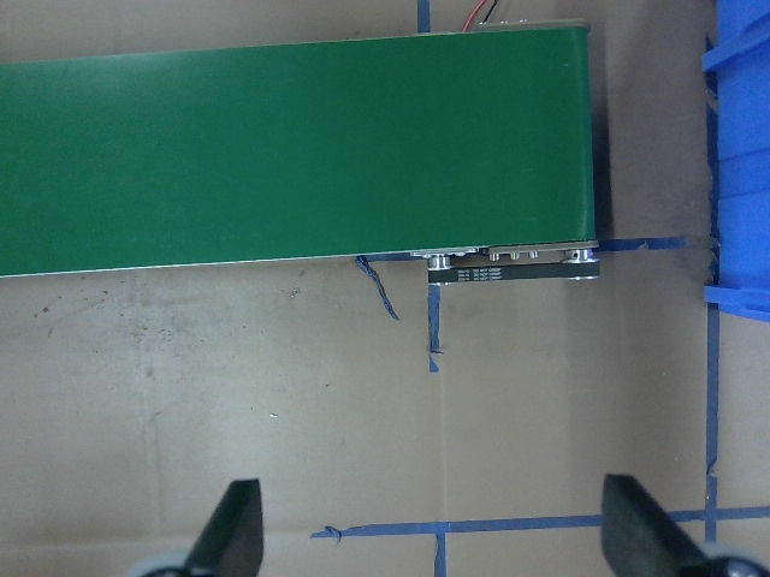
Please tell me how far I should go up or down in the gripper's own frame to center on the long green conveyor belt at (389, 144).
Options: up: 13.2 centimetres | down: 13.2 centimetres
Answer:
up: 13.2 centimetres
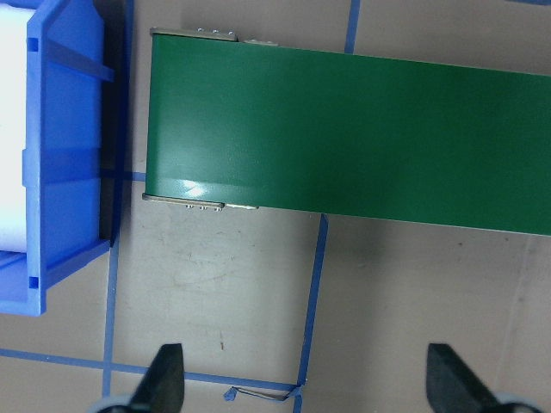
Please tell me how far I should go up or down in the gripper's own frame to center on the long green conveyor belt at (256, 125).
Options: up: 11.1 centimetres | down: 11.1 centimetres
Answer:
up: 11.1 centimetres
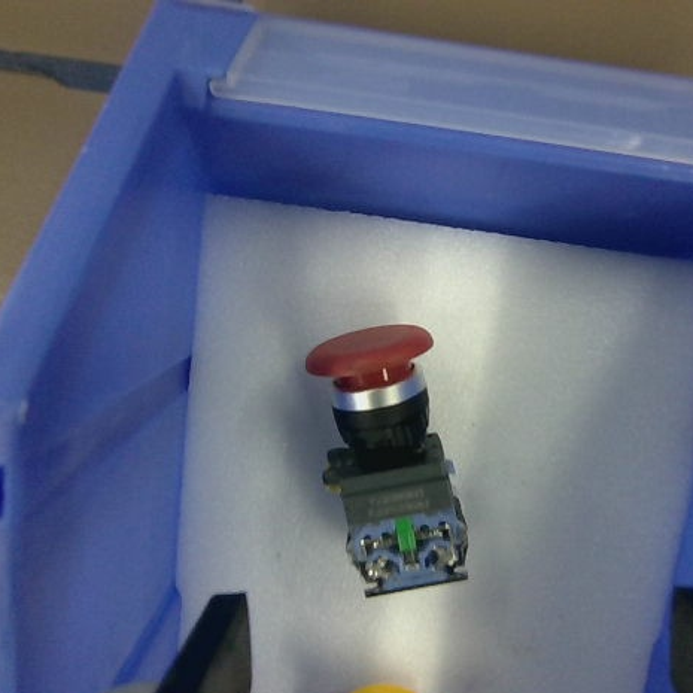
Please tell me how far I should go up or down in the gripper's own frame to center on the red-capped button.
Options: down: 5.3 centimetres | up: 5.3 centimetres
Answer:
up: 5.3 centimetres
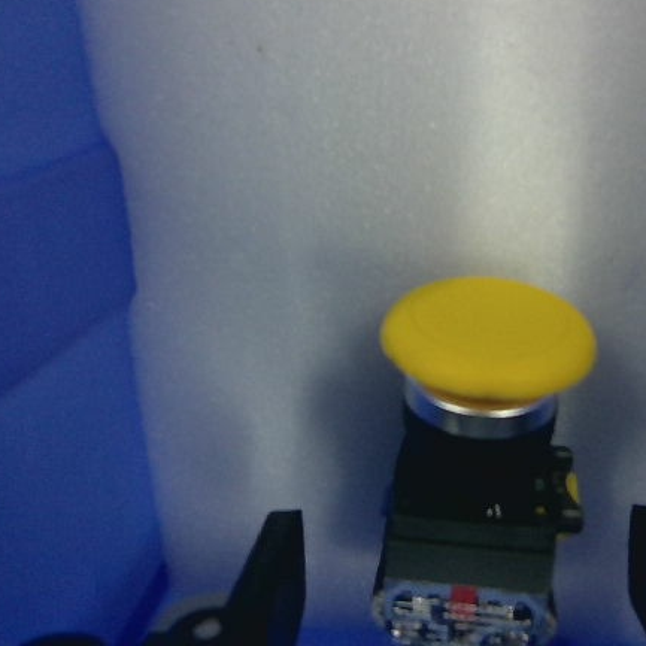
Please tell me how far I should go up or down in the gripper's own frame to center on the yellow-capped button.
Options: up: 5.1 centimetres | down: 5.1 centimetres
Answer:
up: 5.1 centimetres
